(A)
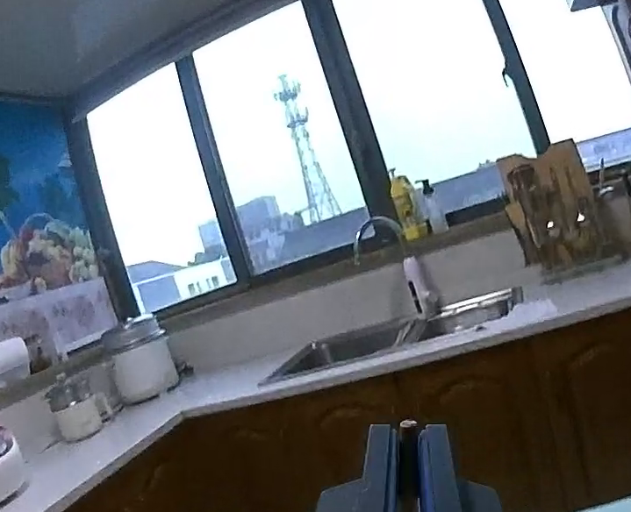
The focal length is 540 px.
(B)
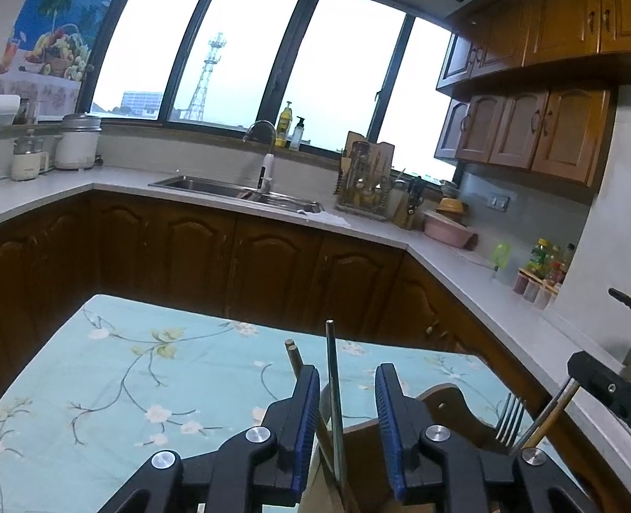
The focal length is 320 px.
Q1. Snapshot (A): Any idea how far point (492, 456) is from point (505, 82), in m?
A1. 1.36 m

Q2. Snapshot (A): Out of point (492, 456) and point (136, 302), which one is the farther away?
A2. point (136, 302)

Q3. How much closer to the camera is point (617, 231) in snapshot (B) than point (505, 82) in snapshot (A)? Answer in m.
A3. 1.29 m

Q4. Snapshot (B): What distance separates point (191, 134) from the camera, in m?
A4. 1.63 m

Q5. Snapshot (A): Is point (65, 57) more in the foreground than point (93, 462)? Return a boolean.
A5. false

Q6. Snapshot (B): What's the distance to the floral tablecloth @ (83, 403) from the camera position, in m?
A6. 0.26 m

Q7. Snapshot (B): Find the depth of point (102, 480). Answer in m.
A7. 0.19 m

